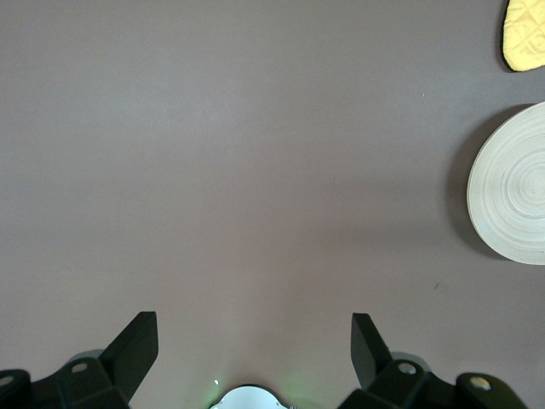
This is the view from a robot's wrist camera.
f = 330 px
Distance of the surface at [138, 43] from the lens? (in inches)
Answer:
The camera is 23.4 inches from the surface at [138, 43].
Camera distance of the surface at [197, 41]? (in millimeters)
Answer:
Depth: 592 millimeters.
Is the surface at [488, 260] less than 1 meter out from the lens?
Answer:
Yes
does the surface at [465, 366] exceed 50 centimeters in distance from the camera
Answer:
Yes
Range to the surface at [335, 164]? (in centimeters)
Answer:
Somewhere near 63.0 centimeters.
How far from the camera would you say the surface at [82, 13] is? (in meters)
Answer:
It's about 0.588 meters away.
